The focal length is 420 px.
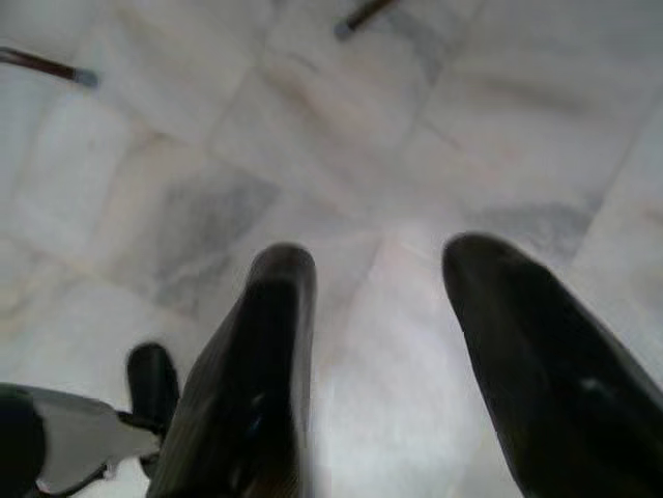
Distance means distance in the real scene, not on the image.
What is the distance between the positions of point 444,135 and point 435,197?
107 millimetres

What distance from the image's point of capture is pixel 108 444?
423mm

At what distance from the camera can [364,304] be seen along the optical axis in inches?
26.22

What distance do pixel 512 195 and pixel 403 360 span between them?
323 millimetres

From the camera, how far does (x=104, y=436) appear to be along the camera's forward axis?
41.6 cm

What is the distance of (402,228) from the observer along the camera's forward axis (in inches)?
26.65

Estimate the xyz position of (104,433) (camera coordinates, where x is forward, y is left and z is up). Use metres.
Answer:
(0.416, 0.232, -0.186)

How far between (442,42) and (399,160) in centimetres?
22.4

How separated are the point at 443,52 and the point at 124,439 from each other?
728mm

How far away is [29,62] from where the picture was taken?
2.052 feet

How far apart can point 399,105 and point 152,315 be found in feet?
1.729

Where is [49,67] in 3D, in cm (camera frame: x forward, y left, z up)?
(64.1, 44.4, 27.9)

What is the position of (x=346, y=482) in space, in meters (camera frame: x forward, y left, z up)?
(0.642, -0.018, -0.362)

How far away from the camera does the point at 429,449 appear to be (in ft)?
2.125

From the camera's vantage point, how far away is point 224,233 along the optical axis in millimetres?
671

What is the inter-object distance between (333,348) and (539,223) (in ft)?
1.286

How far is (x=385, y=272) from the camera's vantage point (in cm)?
67.1

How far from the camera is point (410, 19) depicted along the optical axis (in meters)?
0.710
